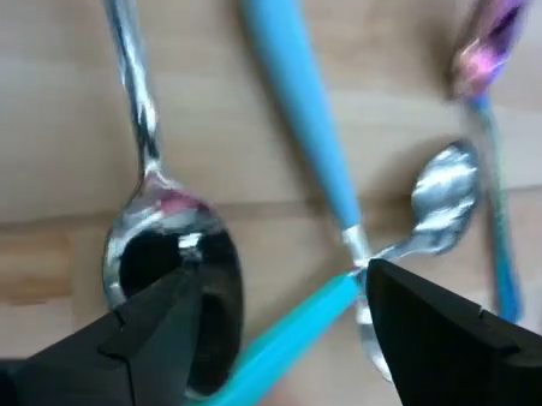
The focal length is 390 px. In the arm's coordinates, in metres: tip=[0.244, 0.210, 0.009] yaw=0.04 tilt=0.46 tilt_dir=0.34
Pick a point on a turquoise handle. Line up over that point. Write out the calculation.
Turquoise handle: at (286, 340)
Going straight down, the gripper lands at: (252, 251)
Offset right in the image ~ 0.006 m
Offset up in the image ~ -0.026 m
Image right, in the arm's axes = (cos(yaw), sin(yaw)) = (cos(0.04), sin(0.04)) = (0.999, 0.040)
Image up, in the arm's axes = (-sin(yaw), cos(yaw)) = (-0.040, 0.999)
Move = offset right * image right + offset up * image up = 0.006 * (0.999, 0.040) + (-0.026) * (-0.040, 0.999) = (0.007, -0.026) m
Target = tip + move = (0.244, 0.210) + (0.007, -0.026) = (0.251, 0.184) m
Distance to move = sqrt(0.007**2 + (-0.026)**2) = 0.027 m
Lined up already (within 0.02 m)? 0.027 >= 0.02, so no
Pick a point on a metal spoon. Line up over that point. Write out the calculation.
Metal spoon: at (167, 248)
Going straight down, the gripper lands at: (252, 251)
Offset right in the image ~ -0.030 m
Offset up in the image ~ 0.008 m
Image right, in the arm's axes = (cos(yaw), sin(yaw)) = (cos(0.04), sin(0.04)) = (0.999, 0.040)
Image up, in the arm's axes = (-sin(yaw), cos(yaw)) = (-0.040, 0.999)
Move = offset right * image right + offset up * image up = -0.030 * (0.999, 0.040) + 0.008 * (-0.040, 0.999) = (-0.030, 0.007) m
Target = tip + move = (0.244, 0.210) + (-0.030, 0.007) = (0.214, 0.217) m
Distance to move = sqrt((-0.030)**2 + 0.007**2) = 0.031 m
Lined up already (within 0.02 m)? 0.031 >= 0.02, so no
